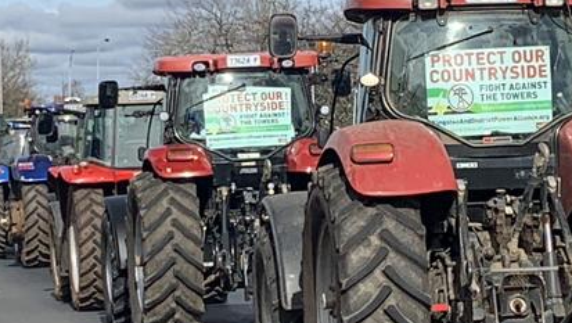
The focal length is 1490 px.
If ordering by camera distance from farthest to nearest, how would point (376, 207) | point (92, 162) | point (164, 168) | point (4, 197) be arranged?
point (4, 197) > point (92, 162) > point (164, 168) > point (376, 207)

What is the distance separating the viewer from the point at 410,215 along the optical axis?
7745mm

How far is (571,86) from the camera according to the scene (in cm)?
880

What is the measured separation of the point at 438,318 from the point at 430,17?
1808mm

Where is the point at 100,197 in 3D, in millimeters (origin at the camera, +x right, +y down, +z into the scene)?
(-2054, 399, 16526)

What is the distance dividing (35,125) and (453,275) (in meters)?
14.8

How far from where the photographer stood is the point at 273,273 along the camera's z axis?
30.9ft

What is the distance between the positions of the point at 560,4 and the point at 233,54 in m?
5.57

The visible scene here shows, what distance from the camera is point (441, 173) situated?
25.4ft

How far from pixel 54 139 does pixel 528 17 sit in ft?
43.7

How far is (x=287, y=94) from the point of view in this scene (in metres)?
13.9

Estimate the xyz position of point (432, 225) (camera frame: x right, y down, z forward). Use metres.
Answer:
(0.81, 0.35, 8.20)

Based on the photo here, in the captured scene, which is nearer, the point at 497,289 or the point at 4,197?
the point at 497,289

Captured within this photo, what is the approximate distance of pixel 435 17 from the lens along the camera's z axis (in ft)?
28.6

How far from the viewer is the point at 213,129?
13698 millimetres

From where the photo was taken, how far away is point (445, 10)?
28.6 ft

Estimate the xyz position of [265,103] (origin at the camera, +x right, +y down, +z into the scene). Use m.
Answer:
(-0.19, -0.54, 13.85)

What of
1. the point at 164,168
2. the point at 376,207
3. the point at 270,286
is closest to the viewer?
the point at 376,207

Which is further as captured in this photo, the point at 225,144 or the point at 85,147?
the point at 85,147

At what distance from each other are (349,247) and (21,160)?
15.9 metres

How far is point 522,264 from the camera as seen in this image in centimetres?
790

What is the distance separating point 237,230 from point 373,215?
211 inches
